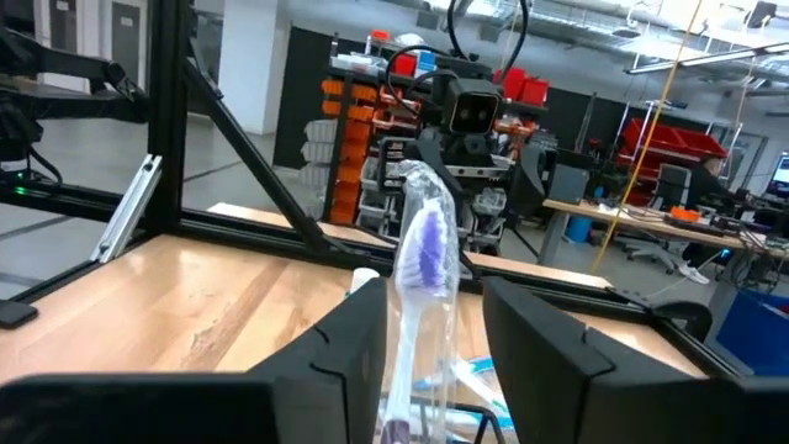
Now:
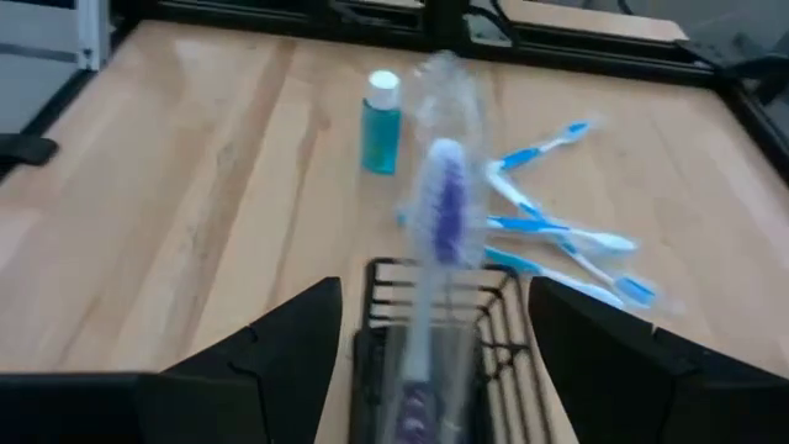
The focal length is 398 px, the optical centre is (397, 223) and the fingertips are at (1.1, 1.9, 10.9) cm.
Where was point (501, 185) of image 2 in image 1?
[470, 381]
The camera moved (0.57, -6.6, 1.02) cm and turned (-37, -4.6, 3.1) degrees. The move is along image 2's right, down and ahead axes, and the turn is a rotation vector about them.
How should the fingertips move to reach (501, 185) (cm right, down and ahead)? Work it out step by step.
Match in image 1: (470, 381)
Lens distortion: small
With the camera's turn undone = (470, 381) rotated by (37, 4.6, -3.1) degrees = (503, 109)
Disparity in y = 109 − 185 = -76 px
Pixels from centre = 109 − 223 = -114 px
Depth = (focal length × move down − pixels from centre × move ahead) / disparity = (398 × (-6.6) − (-114) × 1.02) / (-76) = (-2626.8 − (-116.28)) / (-76) = -2510.52 / (-76) = 33.0 cm
Right of the camera = (x − centre x) × depth / focal length = (501 − 397) × 33.0 / 398 = 8.6 cm
Down from the camera = (y − centre y) × depth / focal length = (185 − 223) × 33.0 / 398 = -3.2 cm
Offset = (right, down, depth) − fingertips = (8.6, -3.2, 33.0) − (1.1, 1.9, 10.9) = (7.5, -5.1, 22.1) cm
If I closed now, would that point be between the fingertips? no
